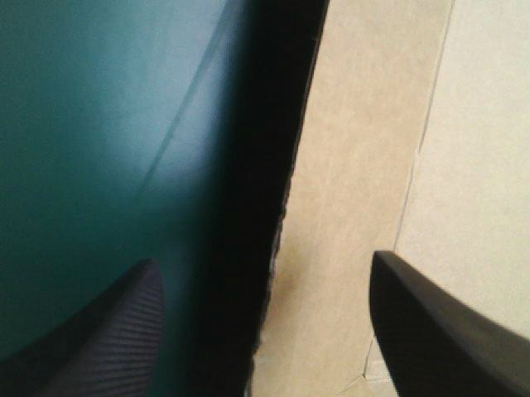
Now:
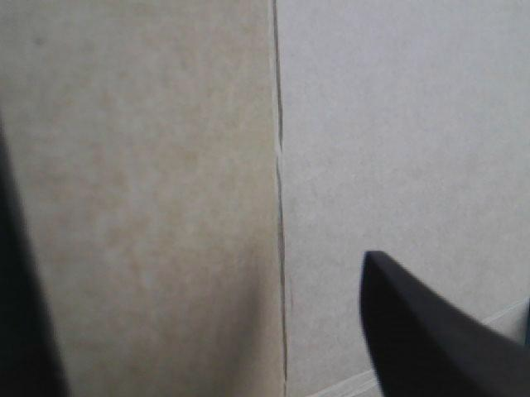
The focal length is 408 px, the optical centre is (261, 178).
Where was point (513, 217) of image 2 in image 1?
out of view
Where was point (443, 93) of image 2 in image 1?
out of view
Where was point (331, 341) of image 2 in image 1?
hidden
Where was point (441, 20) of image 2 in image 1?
out of view
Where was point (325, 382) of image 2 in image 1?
hidden
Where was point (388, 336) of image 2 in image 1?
on the gripper
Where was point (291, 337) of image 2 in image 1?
hidden
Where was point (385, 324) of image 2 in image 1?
on the gripper
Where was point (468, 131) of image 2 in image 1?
out of view
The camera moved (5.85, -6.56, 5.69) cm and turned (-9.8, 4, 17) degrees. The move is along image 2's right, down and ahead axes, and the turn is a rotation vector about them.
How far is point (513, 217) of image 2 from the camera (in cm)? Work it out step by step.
In image 1: out of view, so can't triangulate
Depth ≈ 22.1 cm
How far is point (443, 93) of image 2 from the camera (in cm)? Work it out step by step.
In image 1: out of view, so can't triangulate
Depth ≈ 17.8 cm
